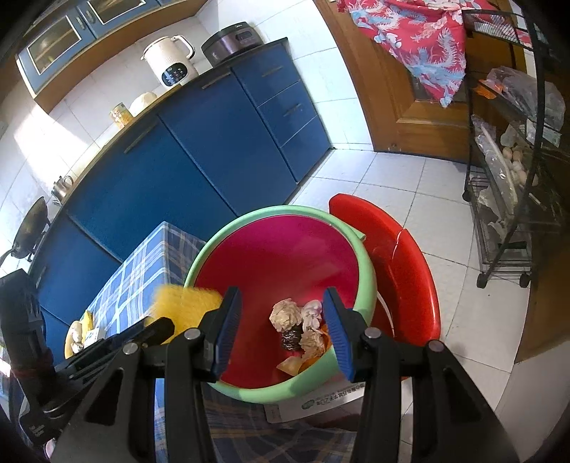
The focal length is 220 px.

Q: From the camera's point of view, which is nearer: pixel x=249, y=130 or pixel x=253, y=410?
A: Pixel x=253, y=410
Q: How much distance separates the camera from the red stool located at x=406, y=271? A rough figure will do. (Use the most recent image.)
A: 229 mm
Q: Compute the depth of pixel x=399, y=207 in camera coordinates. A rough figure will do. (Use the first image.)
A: 839 mm
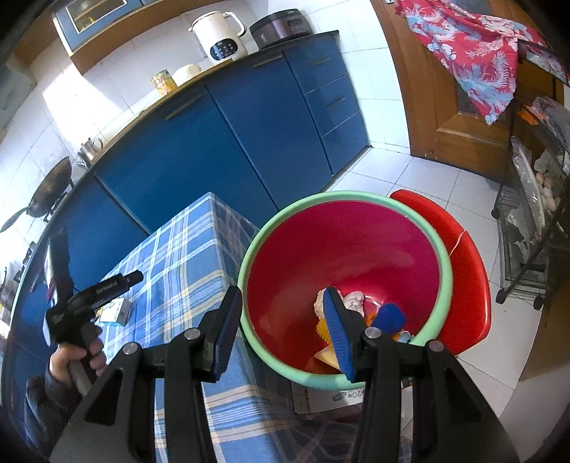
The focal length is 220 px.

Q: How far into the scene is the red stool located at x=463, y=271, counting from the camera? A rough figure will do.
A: 209 mm
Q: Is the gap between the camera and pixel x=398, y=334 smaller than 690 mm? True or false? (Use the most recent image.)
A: True
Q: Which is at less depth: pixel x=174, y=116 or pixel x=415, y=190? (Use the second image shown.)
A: Pixel x=174, y=116
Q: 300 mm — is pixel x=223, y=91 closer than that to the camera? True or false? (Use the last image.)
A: False
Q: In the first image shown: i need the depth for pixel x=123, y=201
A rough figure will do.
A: 597 mm
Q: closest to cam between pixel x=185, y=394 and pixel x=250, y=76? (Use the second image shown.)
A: Pixel x=185, y=394
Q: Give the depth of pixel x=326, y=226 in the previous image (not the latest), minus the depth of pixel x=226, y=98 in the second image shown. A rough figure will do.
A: -380 mm
